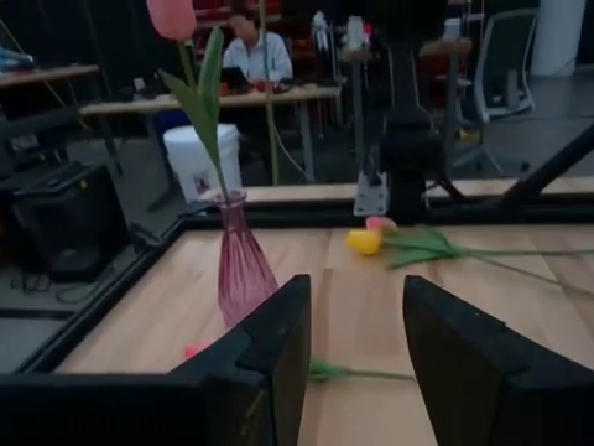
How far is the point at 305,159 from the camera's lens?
300.3 cm

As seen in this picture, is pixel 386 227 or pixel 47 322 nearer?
pixel 386 227

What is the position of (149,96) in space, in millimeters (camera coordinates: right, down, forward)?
(-1093, -943, 3066)

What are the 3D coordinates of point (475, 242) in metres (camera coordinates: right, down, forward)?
(0.248, 0.027, 0.536)

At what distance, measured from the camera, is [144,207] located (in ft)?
10.139

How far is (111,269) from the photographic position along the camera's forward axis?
92.35 inches

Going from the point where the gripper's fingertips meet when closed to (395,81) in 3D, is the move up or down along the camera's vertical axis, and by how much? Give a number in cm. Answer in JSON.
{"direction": "up", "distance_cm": 21.0}

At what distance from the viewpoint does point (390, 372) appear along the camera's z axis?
0.355m

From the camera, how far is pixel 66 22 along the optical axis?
3.846 m

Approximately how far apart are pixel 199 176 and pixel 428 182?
208.8 centimetres

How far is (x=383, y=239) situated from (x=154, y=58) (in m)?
3.759

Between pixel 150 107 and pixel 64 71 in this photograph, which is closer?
pixel 150 107

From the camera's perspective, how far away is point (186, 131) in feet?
8.251

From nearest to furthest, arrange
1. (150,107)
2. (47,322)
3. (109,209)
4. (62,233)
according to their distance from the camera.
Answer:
(47,322) < (62,233) < (109,209) < (150,107)

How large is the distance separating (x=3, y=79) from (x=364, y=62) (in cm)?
267.7

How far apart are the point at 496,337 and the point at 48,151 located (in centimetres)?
417.4

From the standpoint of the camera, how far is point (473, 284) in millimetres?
452

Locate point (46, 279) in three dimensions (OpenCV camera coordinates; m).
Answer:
(-1.379, 0.312, 2.301)

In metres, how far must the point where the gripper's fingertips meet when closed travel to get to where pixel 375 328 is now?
0.319

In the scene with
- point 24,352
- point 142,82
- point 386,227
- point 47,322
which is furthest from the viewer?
point 142,82

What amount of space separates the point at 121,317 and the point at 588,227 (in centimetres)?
62.8

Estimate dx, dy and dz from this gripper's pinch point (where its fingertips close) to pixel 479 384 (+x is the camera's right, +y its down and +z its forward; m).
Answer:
(0.012, 0.007, -0.045)

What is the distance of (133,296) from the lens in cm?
52.5

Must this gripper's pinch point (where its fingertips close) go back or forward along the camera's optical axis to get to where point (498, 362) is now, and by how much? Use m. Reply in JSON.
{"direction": "back", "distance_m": 0.049}

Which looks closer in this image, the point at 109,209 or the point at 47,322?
the point at 47,322

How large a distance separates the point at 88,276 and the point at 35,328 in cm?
38.8

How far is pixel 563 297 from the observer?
411 mm
